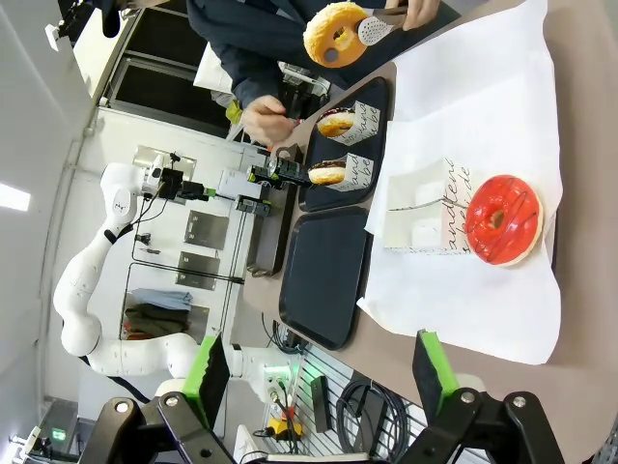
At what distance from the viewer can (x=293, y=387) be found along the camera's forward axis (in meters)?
0.98

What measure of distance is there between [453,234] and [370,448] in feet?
1.73

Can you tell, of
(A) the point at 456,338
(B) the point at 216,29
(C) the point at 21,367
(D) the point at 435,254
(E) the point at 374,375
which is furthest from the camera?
(C) the point at 21,367

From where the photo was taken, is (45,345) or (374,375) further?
(45,345)

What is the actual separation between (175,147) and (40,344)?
9.661 feet

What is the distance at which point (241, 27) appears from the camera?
699 millimetres

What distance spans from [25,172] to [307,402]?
3.35m

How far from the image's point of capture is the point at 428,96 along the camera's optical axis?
1.552 ft

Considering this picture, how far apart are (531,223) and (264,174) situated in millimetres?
813

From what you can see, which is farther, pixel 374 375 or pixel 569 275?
pixel 374 375

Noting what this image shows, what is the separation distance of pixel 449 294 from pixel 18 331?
13.333 ft

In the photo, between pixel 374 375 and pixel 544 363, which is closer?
pixel 544 363

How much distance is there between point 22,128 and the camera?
2.29 meters

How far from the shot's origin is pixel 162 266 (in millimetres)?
3710

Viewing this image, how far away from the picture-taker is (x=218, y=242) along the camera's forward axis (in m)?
3.93

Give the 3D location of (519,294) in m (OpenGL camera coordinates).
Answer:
(0.210, -0.055, -0.303)

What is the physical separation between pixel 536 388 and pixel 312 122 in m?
0.87

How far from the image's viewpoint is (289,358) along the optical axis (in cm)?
105.4

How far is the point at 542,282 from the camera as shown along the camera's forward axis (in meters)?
0.28

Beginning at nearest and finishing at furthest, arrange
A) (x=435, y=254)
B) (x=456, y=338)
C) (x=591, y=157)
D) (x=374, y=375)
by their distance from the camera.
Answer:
(x=591, y=157)
(x=456, y=338)
(x=435, y=254)
(x=374, y=375)

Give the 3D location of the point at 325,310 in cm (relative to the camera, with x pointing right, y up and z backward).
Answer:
(3.1, -13.9, -66.5)

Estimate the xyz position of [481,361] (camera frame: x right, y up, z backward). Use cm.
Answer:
(18.8, -13.3, -33.5)

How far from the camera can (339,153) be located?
2.494 feet
